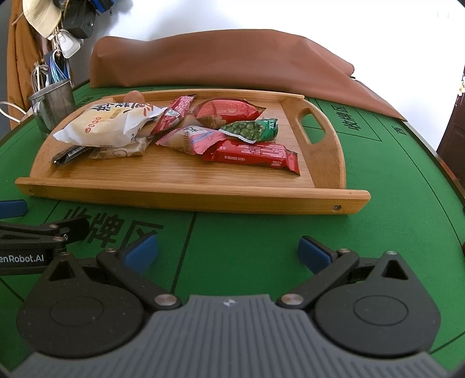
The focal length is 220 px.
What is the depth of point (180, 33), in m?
0.78
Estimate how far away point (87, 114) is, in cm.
20.3
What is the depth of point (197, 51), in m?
0.45
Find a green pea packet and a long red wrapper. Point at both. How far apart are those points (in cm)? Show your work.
Green pea packet: at (250, 129), depth ≈ 21.4 cm
Long red wrapper: at (253, 153), depth ≈ 20.5 cm
Gap across the image ≈ 2.5 cm
Depth gap = 21.4 - 20.5 = 0.9 cm
Straight-line distance = sqrt(gap across the image^2 + depth gap^2) = sqrt(2.5^2 + 0.9^2) = 2.7 cm
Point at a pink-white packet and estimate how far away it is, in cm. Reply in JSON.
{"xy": [190, 138], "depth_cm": 20.4}
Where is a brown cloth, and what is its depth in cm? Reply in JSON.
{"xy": [218, 61], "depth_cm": 45.0}
